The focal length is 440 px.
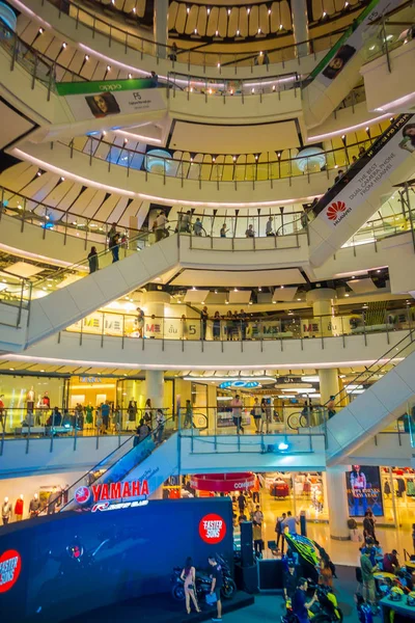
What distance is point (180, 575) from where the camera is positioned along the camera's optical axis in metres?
11.1

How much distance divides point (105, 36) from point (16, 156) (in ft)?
33.4

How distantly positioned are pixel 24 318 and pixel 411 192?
1091 cm

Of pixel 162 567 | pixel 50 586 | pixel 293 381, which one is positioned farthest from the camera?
pixel 293 381

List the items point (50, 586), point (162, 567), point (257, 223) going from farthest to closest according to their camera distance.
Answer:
1. point (257, 223)
2. point (162, 567)
3. point (50, 586)

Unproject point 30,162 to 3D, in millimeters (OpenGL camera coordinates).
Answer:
(-7451, 6271, -18688)

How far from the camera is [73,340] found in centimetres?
1686

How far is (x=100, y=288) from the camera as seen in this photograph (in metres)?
14.5

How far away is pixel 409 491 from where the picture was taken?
22.9 m

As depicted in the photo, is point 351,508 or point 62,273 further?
point 351,508

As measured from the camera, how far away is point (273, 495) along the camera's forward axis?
81.8ft

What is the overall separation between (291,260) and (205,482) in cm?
964

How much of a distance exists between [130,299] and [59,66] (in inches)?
424

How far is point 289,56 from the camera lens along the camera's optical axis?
27.8 meters

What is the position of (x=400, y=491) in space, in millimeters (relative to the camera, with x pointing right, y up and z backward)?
(10365, -9643, -23766)

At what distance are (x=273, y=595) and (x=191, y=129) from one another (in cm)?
2021

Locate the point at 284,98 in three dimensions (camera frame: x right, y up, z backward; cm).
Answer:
(396, 1092, -2272)

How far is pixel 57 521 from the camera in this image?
10.1m

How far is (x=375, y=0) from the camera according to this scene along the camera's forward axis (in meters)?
20.2

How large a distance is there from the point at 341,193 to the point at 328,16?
57.5ft

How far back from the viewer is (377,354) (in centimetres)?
1817

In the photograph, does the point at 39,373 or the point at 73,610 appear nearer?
the point at 73,610

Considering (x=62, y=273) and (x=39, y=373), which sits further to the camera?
(x=39, y=373)
